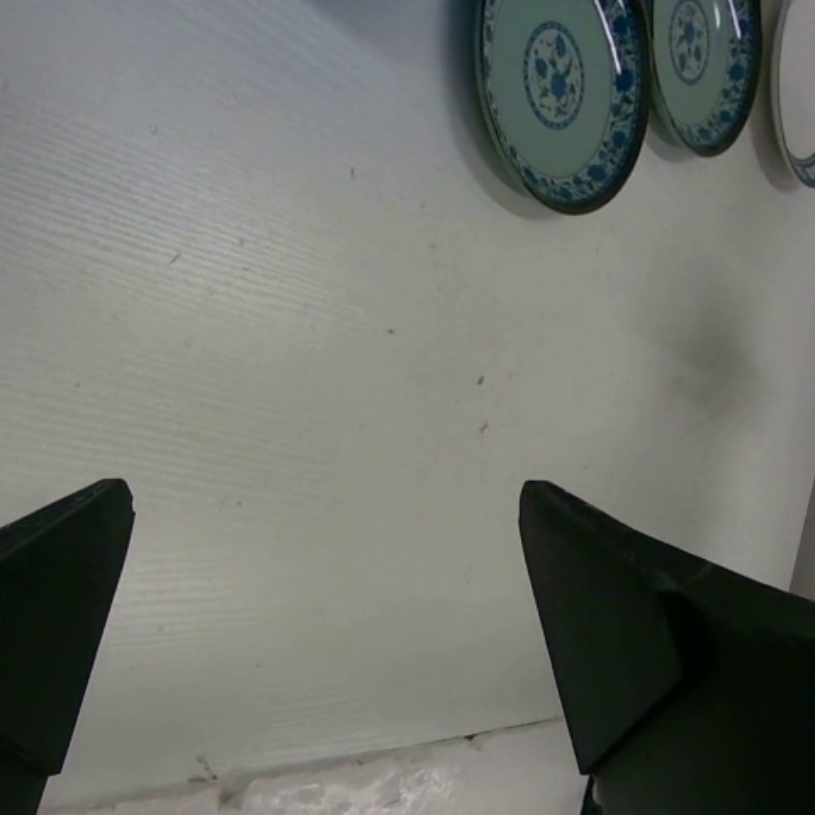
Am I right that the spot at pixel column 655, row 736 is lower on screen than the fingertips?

yes

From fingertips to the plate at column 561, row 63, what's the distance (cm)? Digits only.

30.8

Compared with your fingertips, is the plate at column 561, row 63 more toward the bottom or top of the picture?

top

